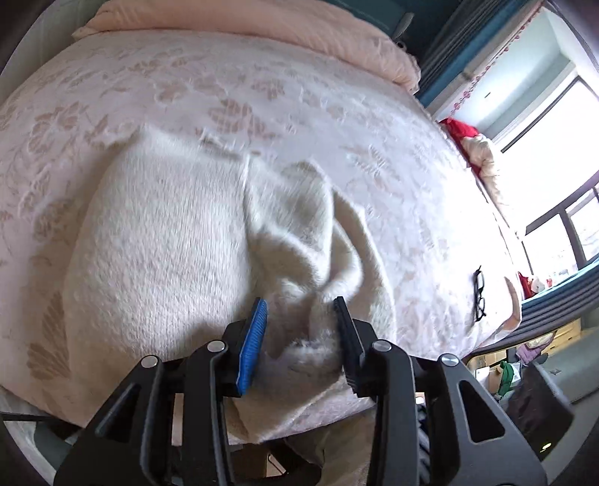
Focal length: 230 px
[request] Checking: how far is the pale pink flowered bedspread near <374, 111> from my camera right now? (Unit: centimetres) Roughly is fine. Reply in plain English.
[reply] The distance from the camera to the pale pink flowered bedspread near <374, 111> is 60 centimetres.
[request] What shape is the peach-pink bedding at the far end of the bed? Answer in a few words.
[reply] A long, soft roll
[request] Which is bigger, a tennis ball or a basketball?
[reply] A basketball is bigger than a tennis ball.
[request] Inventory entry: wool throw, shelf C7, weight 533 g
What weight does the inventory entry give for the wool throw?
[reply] The wool throw is listed at 533 g.
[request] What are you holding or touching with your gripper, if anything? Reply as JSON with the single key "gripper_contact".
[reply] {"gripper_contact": "fuzzy cream-coloured fabric"}
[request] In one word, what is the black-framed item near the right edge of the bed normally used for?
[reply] Seeing
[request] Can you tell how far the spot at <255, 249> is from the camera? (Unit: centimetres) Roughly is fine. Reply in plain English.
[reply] The distance from the camera to the spot at <255, 249> is 16 centimetres.
